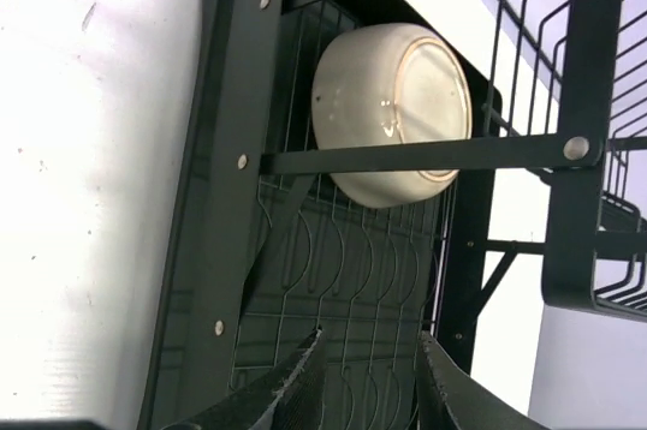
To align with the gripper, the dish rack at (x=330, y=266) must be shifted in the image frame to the right.
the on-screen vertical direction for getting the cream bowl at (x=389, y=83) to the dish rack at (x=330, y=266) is down
